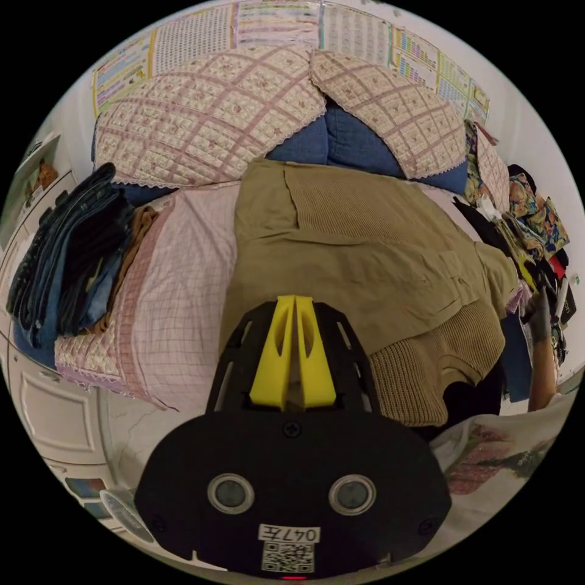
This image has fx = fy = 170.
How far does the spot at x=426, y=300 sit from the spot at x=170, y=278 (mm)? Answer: around 1111 mm
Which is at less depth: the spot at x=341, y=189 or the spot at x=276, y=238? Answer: the spot at x=276, y=238
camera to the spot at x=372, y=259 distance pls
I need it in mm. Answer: around 703 mm
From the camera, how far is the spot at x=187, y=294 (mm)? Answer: around 615 mm
